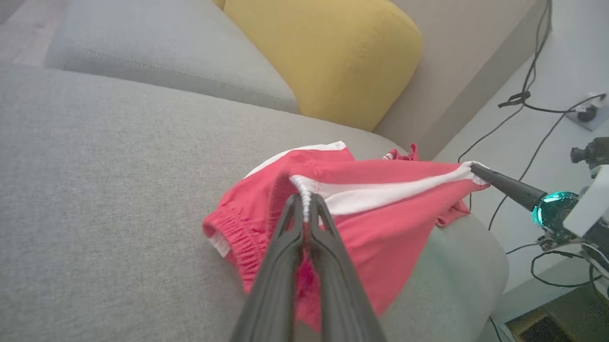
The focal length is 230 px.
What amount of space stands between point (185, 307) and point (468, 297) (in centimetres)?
37.2

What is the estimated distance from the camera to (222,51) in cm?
62.1

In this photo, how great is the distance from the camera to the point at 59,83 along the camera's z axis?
0.241 m

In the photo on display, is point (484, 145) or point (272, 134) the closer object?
point (272, 134)

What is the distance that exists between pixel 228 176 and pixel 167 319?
13.5 centimetres

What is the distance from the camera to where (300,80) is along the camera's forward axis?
78.7 cm

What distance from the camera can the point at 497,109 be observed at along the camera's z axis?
2.799 ft

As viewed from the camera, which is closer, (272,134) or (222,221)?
(222,221)

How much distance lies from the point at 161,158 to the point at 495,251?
2.164 ft

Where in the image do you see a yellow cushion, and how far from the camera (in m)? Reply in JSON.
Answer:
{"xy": [333, 57], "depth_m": 0.685}

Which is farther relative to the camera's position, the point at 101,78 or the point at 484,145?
the point at 484,145

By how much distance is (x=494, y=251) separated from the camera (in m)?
0.495

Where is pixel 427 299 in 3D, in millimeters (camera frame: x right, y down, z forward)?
(148, 160, 270)

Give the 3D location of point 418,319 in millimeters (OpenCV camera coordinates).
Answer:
(124, 166, 243)

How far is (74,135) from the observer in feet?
0.655

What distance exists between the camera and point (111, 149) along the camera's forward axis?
0.205m

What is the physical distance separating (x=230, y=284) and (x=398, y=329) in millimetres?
171

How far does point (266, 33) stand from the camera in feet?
3.179
